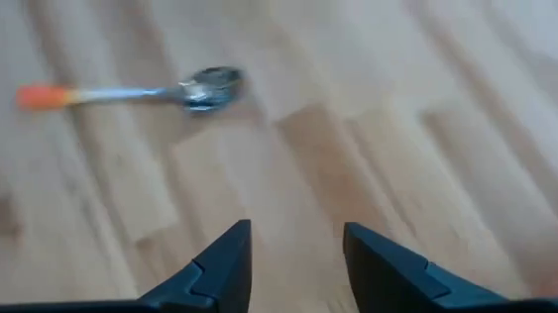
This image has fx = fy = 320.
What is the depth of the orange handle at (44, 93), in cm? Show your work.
Real span ≈ 1.9 cm
Edges: (44, 84), (44, 109)
Span in the image = 109 - 84 = 25 px
Distance = focal length * real span / span in the image = 320 * 1.9 / 25 = 24.3 cm
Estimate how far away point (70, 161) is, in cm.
22.7
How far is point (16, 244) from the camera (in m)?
0.216
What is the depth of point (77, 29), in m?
0.248
